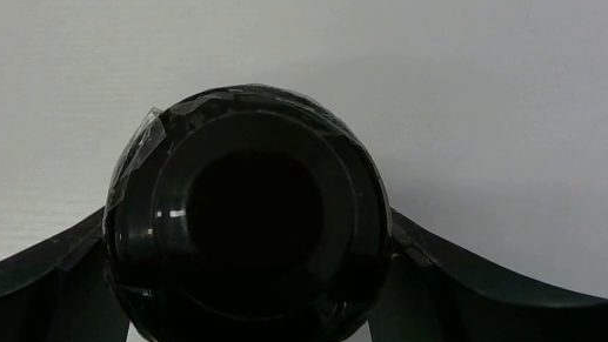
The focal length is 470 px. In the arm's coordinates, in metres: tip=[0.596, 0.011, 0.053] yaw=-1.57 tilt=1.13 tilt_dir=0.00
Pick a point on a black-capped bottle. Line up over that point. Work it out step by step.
Black-capped bottle: pixel (246, 210)
Going straight down, the gripper lands at: (247, 202)
Error right in the image ≈ 0.001 m
Error up in the image ≈ -0.009 m
Image right, in the arm's axes = (cos(yaw), sin(yaw)) = (cos(-1.57), sin(-1.57)) = (0.001, -1.000)
Image up, in the arm's axes = (-sin(yaw), cos(yaw)) = (1.000, 0.001)
Move = error right · image right + error up · image up = 0.001 · (0.001, -1.000) + (-0.009) · (1.000, 0.001) = (-0.009, -0.001) m
Target = tip + move = (0.596, 0.011) + (-0.009, -0.001) = (0.587, 0.010) m
Length of the move = √((-0.009)² + (-0.001)²) = 0.009 m
Lined up to begin with (within 0.02 m)? 0.009 < 0.02, so yes
